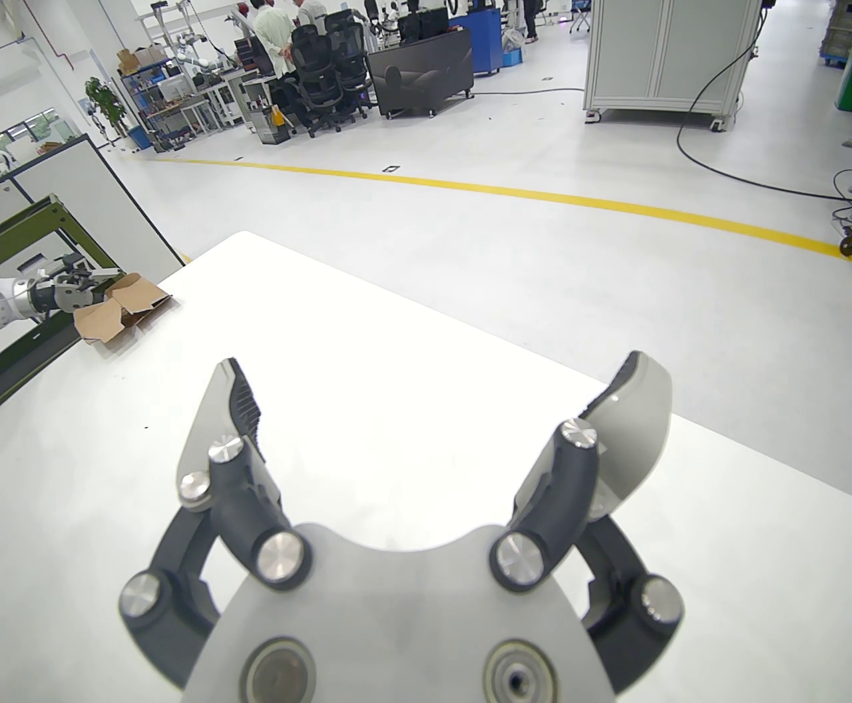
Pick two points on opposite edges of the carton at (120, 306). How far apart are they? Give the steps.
Physical size ≈ 13.3 cm
Opposite edges: (80, 335), (153, 284)
Size in the image = √((153 - 80)² + (335 - 284)²) = 89 px
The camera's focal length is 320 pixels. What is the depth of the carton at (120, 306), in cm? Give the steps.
Distance from the camera = focal length · physical size / size in the image = 320 · 13.3 / 89 = 47.8 cm
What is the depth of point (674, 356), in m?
0.976
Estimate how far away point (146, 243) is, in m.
1.154
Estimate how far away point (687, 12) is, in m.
1.542
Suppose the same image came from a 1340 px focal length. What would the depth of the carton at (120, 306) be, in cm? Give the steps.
Distance from the camera = focal length · physical size / size in the image = 1340 · 13.3 / 89 = 200.2 cm
